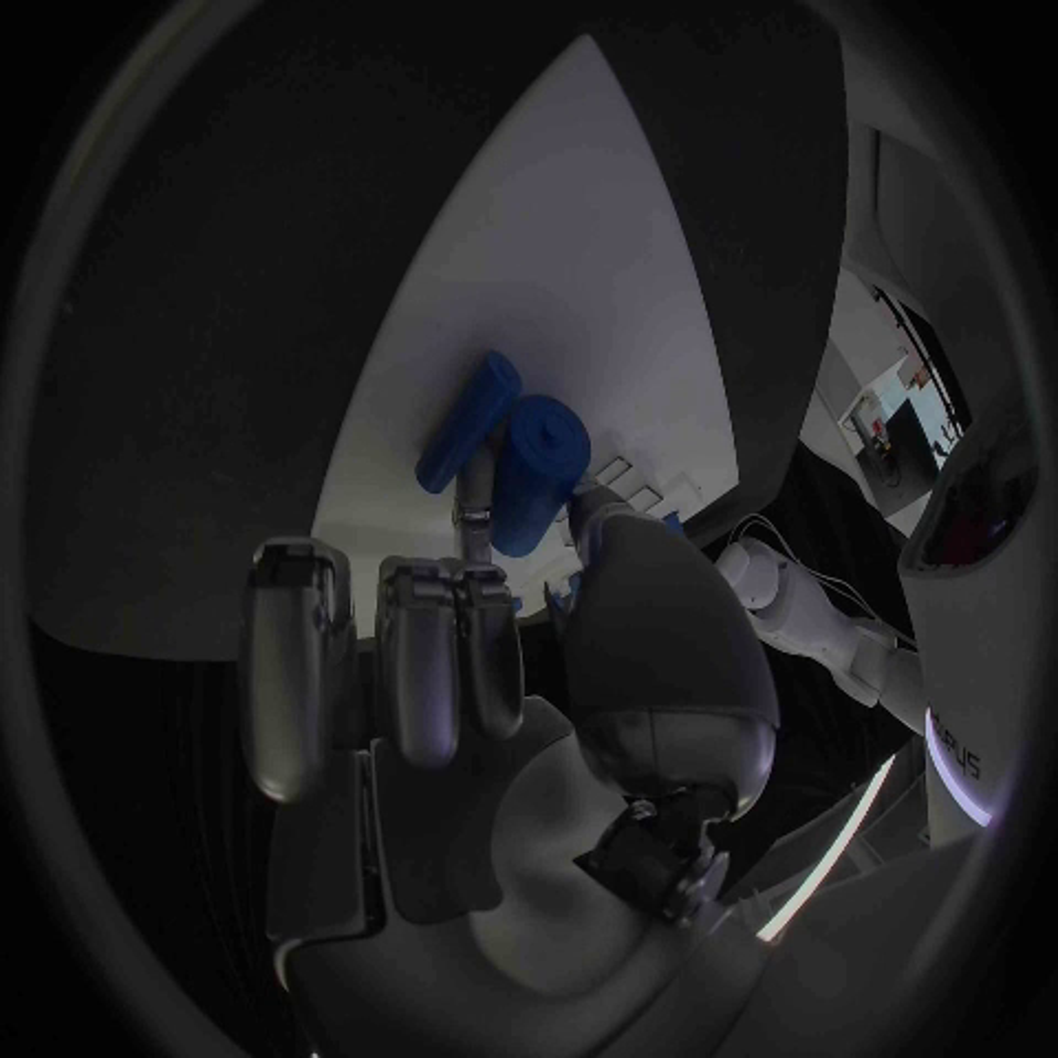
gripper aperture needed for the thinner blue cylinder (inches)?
Approximately 0.6 inches
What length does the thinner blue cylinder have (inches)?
Approximately 2.0 inches
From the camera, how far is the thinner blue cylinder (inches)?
Approximately 3.6 inches
